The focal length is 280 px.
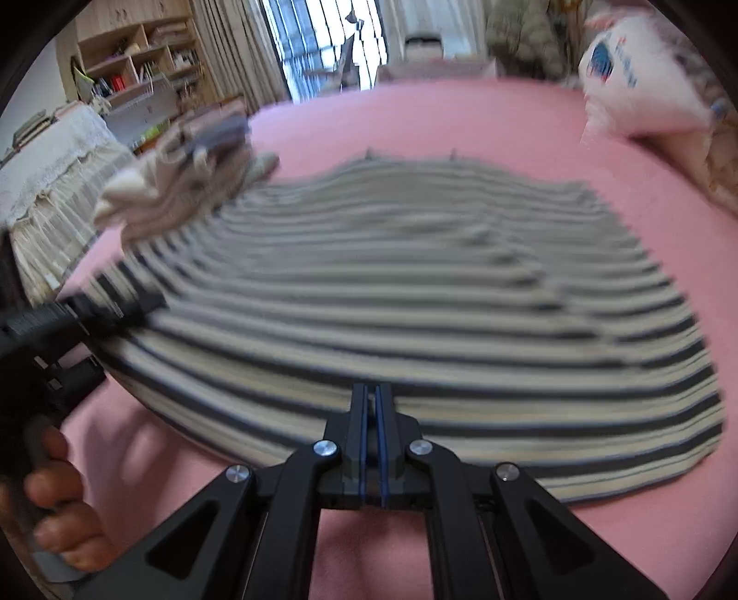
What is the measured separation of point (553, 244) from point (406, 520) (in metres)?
0.213

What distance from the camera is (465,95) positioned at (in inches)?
24.08

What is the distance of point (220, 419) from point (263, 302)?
0.083 m

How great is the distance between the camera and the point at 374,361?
0.138 metres

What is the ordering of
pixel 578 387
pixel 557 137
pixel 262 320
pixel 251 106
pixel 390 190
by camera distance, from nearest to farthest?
1. pixel 578 387
2. pixel 262 320
3. pixel 390 190
4. pixel 557 137
5. pixel 251 106

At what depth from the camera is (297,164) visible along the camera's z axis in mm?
380

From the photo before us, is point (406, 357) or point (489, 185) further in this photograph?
point (489, 185)

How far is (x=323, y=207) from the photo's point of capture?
0.267 meters

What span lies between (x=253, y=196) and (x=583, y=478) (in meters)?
0.393

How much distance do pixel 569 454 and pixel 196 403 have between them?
0.617 ft

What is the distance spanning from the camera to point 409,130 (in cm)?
40.6

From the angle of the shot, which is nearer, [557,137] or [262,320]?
[262,320]

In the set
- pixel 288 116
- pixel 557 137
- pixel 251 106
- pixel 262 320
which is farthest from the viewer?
pixel 251 106

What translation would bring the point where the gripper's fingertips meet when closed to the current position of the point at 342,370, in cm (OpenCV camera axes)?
(-1.5, -1.1, 0.7)

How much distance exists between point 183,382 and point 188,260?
0.512 ft

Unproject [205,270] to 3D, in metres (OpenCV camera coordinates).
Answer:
(-0.147, -0.043, 0.221)

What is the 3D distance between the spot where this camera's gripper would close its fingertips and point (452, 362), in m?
0.043

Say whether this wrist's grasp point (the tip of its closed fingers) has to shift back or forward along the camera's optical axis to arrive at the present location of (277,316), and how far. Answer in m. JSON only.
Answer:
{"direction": "forward", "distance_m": 0.040}

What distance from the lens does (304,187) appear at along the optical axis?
0.299 meters

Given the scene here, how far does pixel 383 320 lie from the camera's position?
6.31 inches

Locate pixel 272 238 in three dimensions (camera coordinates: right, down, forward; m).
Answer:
(-0.091, -0.075, 0.246)

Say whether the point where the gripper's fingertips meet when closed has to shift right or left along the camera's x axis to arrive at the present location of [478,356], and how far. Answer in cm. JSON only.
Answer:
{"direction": "right", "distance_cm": 5.4}

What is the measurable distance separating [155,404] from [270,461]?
9.0 centimetres

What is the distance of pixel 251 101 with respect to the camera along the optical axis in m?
1.626

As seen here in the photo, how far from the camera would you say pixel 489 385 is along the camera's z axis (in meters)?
0.125

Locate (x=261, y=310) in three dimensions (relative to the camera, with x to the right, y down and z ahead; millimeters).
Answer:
(-70, -5, 173)

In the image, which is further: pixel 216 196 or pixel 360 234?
pixel 216 196
